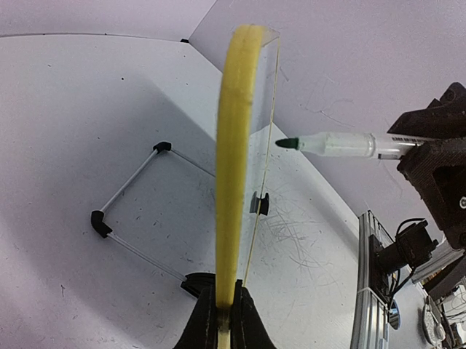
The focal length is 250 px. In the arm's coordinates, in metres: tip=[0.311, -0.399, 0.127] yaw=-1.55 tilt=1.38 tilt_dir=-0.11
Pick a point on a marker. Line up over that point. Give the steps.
Marker: at (384, 147)
Spot straight below the gripper: (136, 334)
Error right in the image: about 0.013 m
Error up in the image: about 0.026 m
Image right, in the arm's axes = (cos(yaw), sin(yaw)) = (cos(-1.55), sin(-1.55)) = (0.021, -1.000)
Image up, in the arm's axes = (-sin(yaw), cos(yaw)) = (1.000, 0.021)
Move = error right * image right + error up * image up = 0.013 * (0.021, -1.000) + 0.026 * (1.000, 0.021) = (0.026, -0.012) m
Target = tip + move = (0.311, -0.399) + (0.026, -0.012) = (0.337, -0.411) m
Length of the move = sqrt(0.026^2 + (-0.012)^2) = 0.029 m
Lined up before moving (within 0.02 m)? 0.029 >= 0.02, so no
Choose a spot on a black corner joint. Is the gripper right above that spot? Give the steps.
Black corner joint: at (103, 229)
Spot straight below the gripper: (136, 334)
Error right in the image: about -0.051 m
Error up in the image: about 0.077 m
Image right, in the arm's axes = (cos(yaw), sin(yaw)) = (cos(-1.55), sin(-1.55)) = (0.021, -1.000)
Image up, in the arm's axes = (-sin(yaw), cos(yaw)) = (1.000, 0.021)
Move = error right * image right + error up * image up = -0.051 * (0.021, -1.000) + 0.077 * (1.000, 0.021) = (0.076, 0.053) m
Target = tip + move = (0.311, -0.399) + (0.076, 0.053) = (0.387, -0.346) m
Length of the move = sqrt(0.076^2 + 0.053^2) = 0.093 m
Lined up (within 0.02 m)? 0.093 >= 0.02, so no
